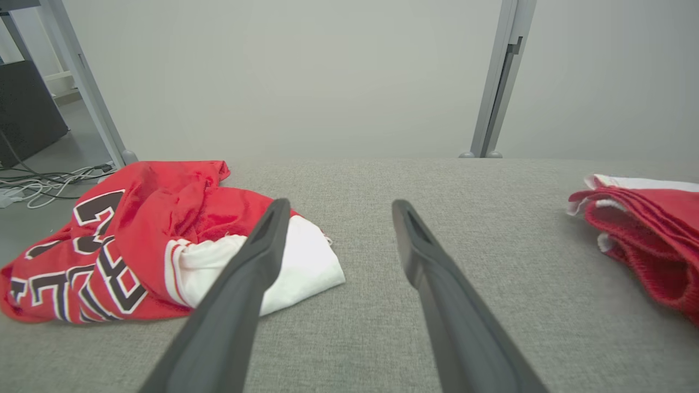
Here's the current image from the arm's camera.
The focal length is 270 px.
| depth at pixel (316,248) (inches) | 7.8 |
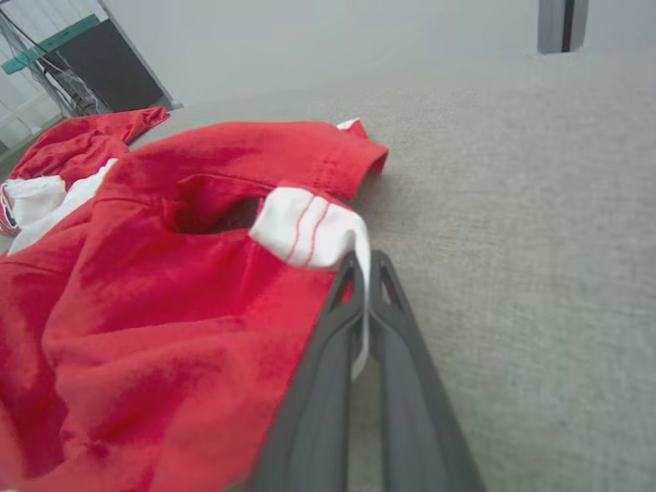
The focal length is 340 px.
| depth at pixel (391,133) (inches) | 8.7 |
